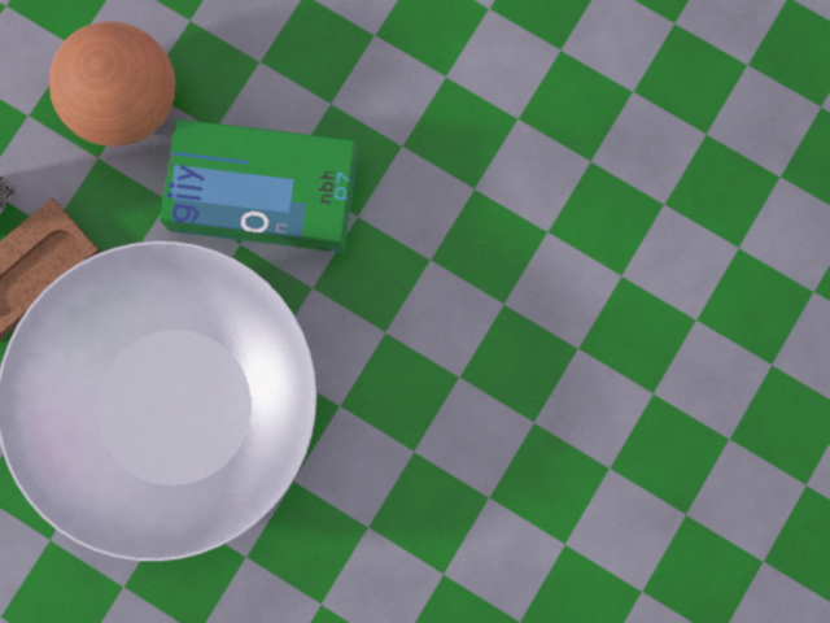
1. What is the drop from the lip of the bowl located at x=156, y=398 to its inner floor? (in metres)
0.050 m
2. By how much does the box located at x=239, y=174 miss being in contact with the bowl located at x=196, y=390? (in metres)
0.022 m
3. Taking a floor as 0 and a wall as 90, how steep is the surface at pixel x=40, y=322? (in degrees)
70 degrees
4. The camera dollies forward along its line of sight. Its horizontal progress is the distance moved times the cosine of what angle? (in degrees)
81 degrees
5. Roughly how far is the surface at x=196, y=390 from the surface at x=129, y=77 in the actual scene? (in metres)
0.169 m
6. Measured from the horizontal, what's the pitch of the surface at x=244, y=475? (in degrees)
37 degrees
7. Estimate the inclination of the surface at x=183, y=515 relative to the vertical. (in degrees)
51 degrees
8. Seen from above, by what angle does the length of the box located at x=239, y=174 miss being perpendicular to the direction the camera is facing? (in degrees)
7 degrees
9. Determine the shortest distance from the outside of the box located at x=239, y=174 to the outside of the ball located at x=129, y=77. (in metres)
0.005 m
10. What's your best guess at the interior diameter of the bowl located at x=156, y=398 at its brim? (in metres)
0.159 m
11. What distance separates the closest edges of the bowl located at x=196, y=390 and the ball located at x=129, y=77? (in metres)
0.064 m
